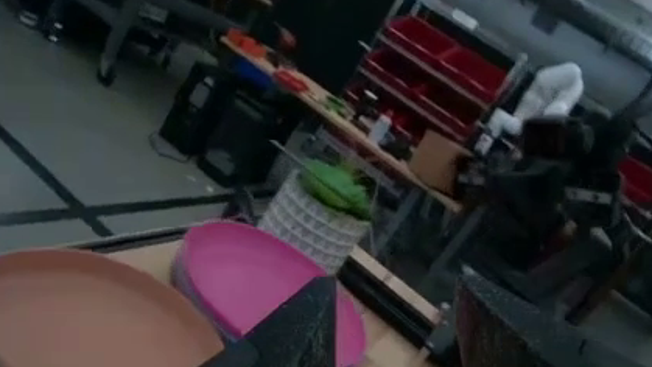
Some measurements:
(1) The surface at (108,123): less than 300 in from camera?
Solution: yes
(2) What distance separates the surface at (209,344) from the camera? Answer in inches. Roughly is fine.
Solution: 15 in from the camera.
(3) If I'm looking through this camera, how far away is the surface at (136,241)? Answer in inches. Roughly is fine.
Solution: The surface at (136,241) sits about 21 in away.
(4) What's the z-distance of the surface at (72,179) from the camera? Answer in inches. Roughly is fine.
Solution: It's 94 in away.
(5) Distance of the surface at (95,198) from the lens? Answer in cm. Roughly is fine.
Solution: I'd estimate 238 cm.
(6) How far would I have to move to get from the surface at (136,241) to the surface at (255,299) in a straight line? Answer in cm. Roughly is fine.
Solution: Just about 15 cm.
